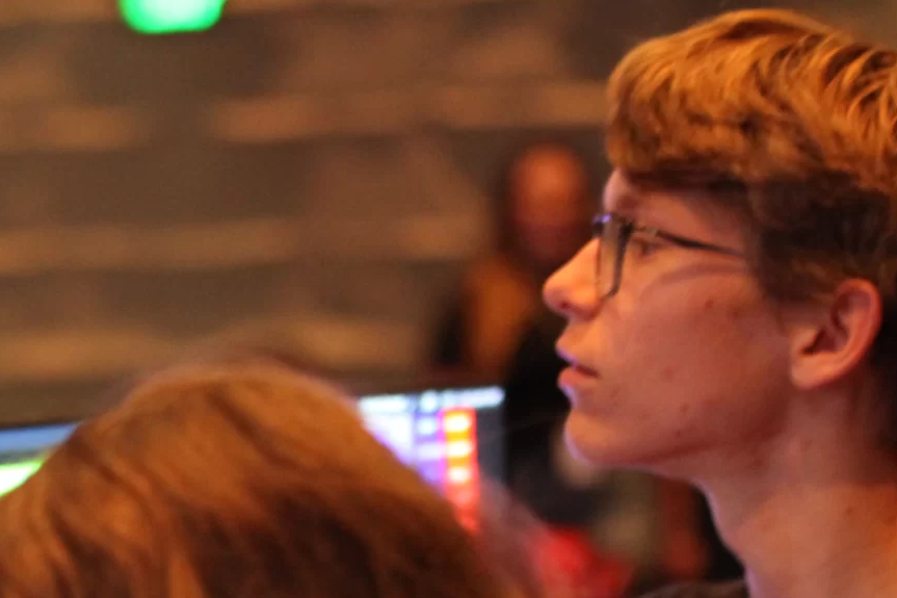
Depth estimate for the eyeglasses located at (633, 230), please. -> 2.317 metres
